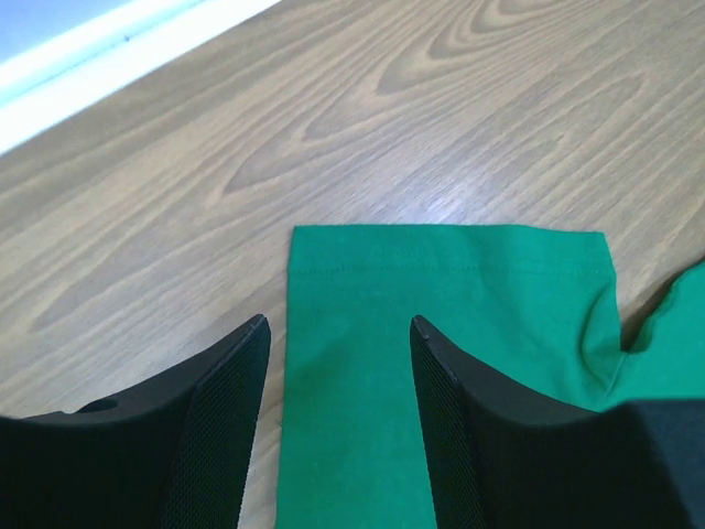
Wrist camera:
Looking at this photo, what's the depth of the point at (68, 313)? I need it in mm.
182 mm.
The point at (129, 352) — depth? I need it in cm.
18.5 cm.
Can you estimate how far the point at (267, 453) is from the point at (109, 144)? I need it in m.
0.155 m.
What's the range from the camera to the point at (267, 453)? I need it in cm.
19.1 cm.
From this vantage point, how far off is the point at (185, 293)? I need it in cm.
19.1 cm.
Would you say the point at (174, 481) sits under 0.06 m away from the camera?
No.
